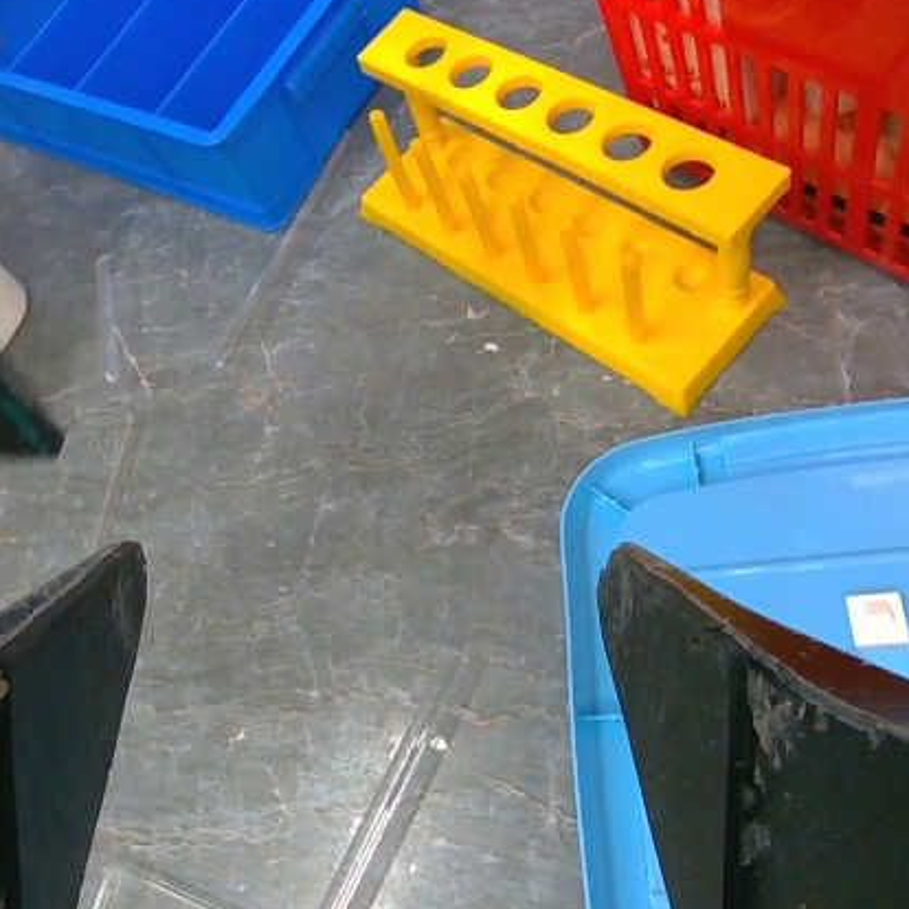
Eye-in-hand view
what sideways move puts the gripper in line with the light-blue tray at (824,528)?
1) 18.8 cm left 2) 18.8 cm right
2
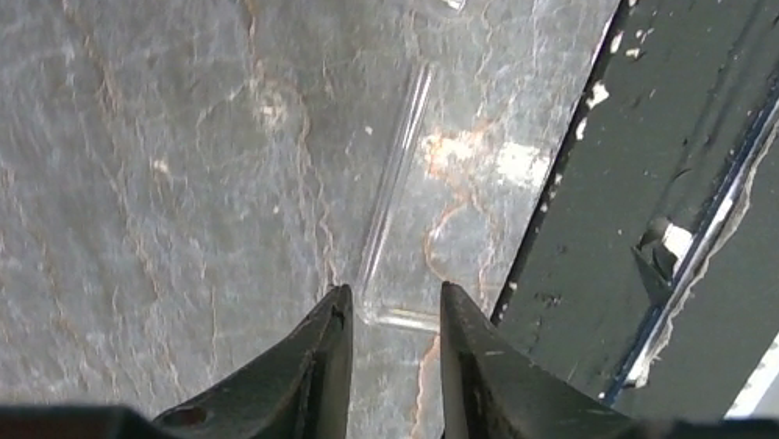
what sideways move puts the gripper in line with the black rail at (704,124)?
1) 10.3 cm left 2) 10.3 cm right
2
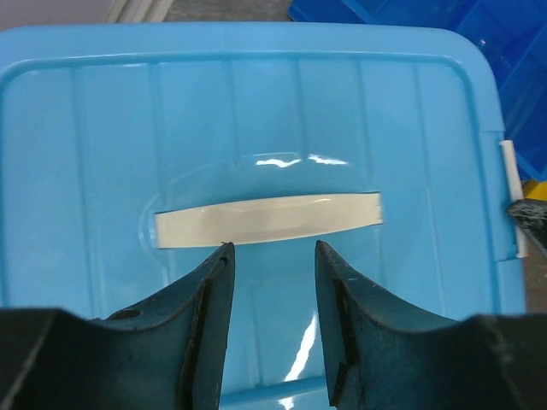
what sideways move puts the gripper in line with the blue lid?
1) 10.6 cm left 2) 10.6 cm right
1
